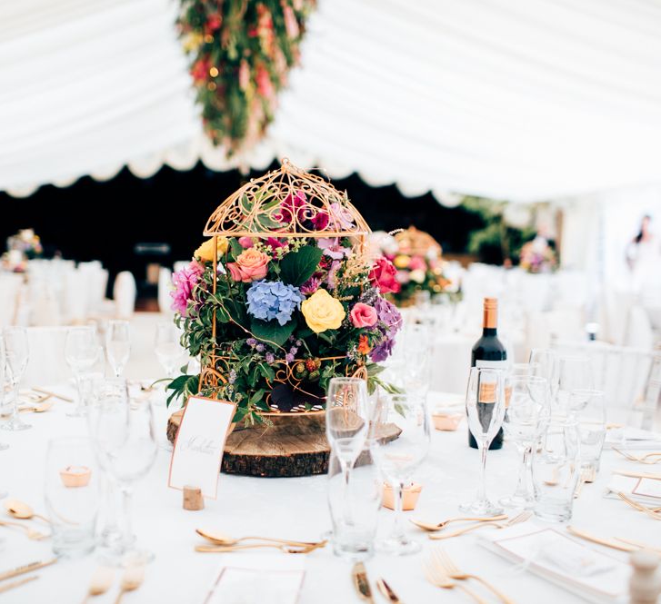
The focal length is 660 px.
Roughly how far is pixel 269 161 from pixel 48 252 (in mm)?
4732

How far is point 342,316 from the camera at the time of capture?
1.47m

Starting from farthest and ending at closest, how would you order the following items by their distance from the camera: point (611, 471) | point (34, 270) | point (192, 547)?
1. point (34, 270)
2. point (611, 471)
3. point (192, 547)

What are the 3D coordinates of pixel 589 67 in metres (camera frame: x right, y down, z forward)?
(1.87, -1.69, 4.79)

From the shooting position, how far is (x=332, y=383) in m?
1.12

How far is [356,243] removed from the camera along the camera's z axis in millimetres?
1722

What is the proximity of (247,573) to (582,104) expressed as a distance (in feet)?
18.8

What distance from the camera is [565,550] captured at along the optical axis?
1.06 meters

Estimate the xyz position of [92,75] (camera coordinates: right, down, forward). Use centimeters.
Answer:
(-208, -198, 579)

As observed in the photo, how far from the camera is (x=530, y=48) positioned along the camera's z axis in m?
4.64

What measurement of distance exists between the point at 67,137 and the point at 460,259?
827 cm

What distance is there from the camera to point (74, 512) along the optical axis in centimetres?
104

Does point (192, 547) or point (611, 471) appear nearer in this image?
point (192, 547)

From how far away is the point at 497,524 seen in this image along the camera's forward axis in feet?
3.97

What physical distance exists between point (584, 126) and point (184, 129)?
5.81 meters

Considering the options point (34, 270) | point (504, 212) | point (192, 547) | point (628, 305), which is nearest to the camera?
point (192, 547)

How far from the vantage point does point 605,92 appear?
5.26 m

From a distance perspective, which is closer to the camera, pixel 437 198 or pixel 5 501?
pixel 5 501

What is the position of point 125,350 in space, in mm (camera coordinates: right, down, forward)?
(-628, 148, 2035)

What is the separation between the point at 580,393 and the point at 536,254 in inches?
327

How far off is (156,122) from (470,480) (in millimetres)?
8089

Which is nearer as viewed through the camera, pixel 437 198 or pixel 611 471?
pixel 611 471

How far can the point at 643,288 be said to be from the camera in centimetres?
718
